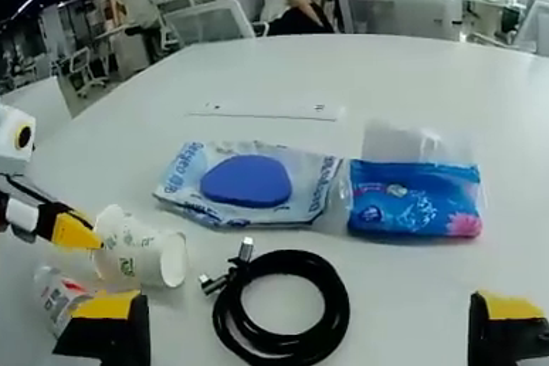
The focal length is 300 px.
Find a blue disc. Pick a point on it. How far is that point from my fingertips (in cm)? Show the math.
Where the fingertips would meet: at (326, 287), depth ≈ 12.8 cm
Blue disc: at (253, 180), depth ≈ 35.1 cm
Ahead = object depth - fingertip depth = 35.1 - 12.8 = 22.3 cm
Right of the fingertips ≈ -6.9 cm
Down from the fingertips ≈ -3.7 cm
Straight-line distance = √(ahead² + right² + down²) = √(22.3² + (-6.9)² + (-3.7)²) = 23.6 cm
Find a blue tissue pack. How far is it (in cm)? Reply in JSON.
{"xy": [426, 200], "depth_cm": 27.7}
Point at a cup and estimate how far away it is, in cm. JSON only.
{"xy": [142, 254], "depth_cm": 22.9}
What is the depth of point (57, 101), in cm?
162.2
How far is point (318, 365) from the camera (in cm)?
19.1
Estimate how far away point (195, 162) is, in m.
0.38
